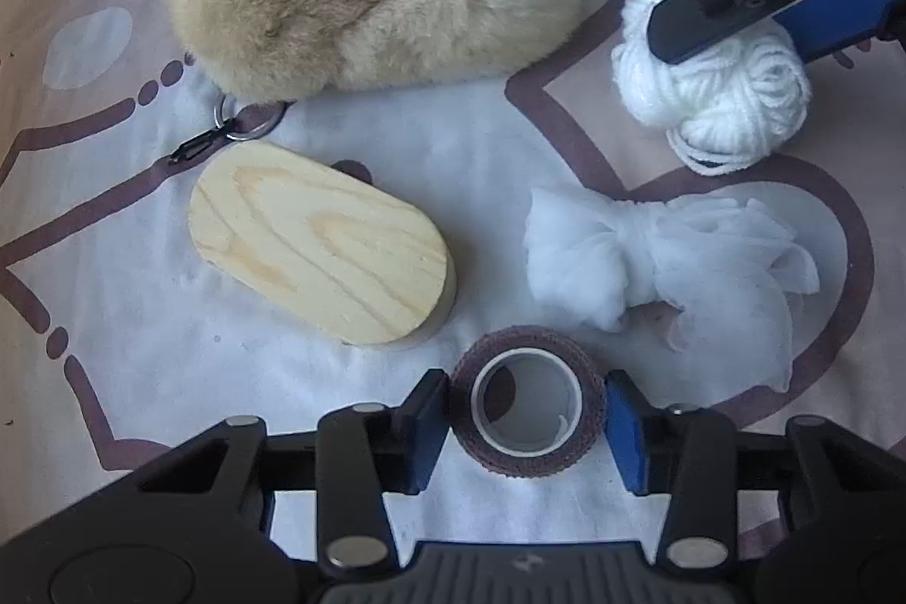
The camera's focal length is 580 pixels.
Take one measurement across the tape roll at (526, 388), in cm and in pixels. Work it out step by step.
Real size ≈ 3.9 cm
Opposite edges: (527, 326), (527, 476)
Apparent size = 476 − 326 = 150 px
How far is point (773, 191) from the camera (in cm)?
19.3
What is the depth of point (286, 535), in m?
0.158
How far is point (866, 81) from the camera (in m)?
0.208
